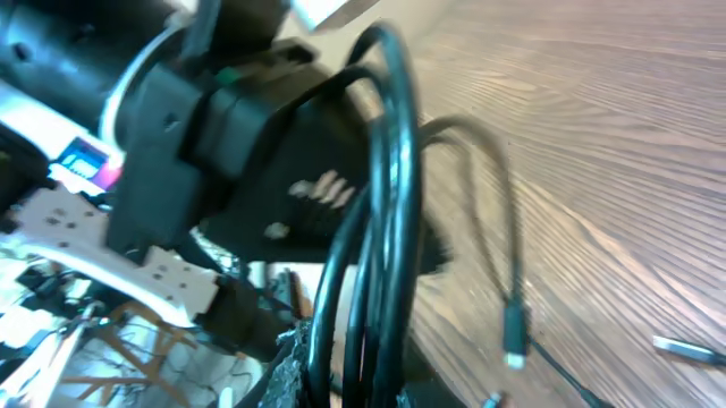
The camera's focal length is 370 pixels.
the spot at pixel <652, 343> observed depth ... 274 millimetres
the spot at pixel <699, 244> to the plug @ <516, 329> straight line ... 159 millimetres
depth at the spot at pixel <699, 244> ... 291 millimetres
